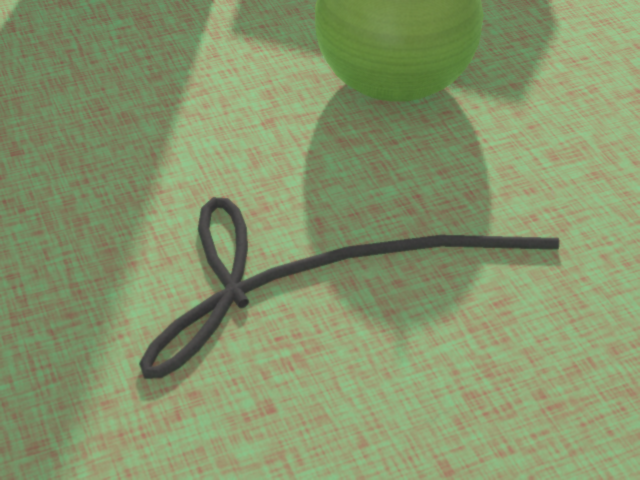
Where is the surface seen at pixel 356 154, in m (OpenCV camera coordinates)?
(0.015, -0.036, 0.507)

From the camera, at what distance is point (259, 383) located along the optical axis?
41.5cm

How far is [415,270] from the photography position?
1.500ft

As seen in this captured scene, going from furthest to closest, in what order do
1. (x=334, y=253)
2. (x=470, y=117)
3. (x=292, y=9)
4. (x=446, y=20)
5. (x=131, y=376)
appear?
(x=292, y=9) > (x=470, y=117) > (x=446, y=20) > (x=334, y=253) > (x=131, y=376)

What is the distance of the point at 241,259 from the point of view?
453 mm

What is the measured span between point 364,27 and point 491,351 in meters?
0.147

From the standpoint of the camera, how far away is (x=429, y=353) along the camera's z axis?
1.400 feet

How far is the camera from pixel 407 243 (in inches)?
18.18

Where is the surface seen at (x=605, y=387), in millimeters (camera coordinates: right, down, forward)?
(98, 51, 417)

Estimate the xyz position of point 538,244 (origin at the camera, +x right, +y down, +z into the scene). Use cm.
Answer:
(8.4, 0.2, 46.4)

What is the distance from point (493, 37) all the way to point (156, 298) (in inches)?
8.86

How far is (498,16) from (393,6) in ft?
0.379

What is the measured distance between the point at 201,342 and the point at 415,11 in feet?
0.537

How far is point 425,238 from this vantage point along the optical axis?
0.463 meters

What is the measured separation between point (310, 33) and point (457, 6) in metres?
0.099

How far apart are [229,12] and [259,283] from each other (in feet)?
0.619

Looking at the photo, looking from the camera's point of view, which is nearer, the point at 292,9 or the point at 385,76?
the point at 385,76

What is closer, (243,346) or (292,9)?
(243,346)

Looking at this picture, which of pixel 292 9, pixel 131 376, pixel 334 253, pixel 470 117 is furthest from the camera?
pixel 292 9

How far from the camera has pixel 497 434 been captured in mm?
401

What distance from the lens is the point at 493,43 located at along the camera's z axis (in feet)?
1.869

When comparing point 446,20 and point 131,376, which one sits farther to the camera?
point 446,20

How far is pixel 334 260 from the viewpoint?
0.457m
